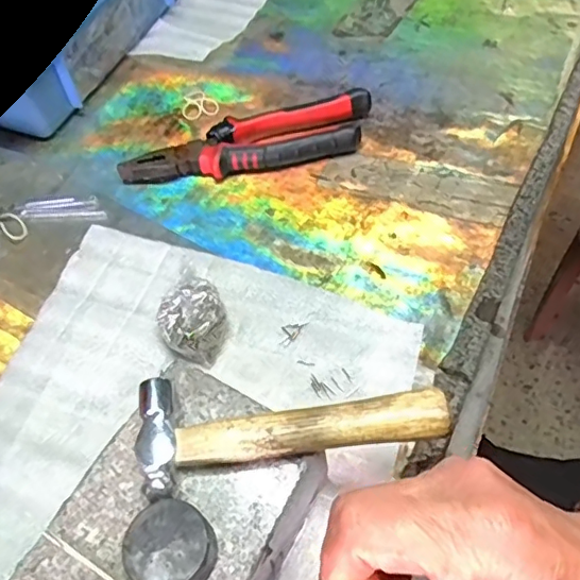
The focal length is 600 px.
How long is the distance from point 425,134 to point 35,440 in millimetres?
382

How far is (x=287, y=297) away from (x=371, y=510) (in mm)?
246

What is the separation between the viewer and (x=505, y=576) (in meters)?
0.176

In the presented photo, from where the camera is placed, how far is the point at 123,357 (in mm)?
405

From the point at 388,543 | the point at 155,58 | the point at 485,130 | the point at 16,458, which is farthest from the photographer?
the point at 155,58

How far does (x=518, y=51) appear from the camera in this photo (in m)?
0.565

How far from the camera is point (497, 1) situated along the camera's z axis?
0.610 m

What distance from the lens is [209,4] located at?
65.1 centimetres

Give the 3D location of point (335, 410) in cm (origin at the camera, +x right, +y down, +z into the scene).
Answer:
(2.2, 5.9, 29.2)

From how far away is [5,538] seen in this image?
0.342 metres

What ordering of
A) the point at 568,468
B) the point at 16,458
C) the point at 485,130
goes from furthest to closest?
the point at 485,130
the point at 568,468
the point at 16,458

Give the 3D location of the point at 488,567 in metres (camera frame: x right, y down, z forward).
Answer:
(0.058, 0.082, 0.175)

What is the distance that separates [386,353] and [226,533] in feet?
0.530

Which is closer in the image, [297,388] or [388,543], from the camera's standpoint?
[388,543]

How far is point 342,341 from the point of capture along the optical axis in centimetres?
39.9

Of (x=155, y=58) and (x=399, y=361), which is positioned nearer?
(x=399, y=361)

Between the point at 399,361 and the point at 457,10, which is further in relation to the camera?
the point at 457,10

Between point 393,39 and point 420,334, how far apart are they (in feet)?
1.113

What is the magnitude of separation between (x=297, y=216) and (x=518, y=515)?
1.041ft

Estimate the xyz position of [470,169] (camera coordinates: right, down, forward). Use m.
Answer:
(0.145, -0.097, 0.481)

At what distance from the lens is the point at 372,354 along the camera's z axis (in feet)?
1.282

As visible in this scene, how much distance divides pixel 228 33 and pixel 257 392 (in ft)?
1.311

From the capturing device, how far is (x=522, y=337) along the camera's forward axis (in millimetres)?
1016
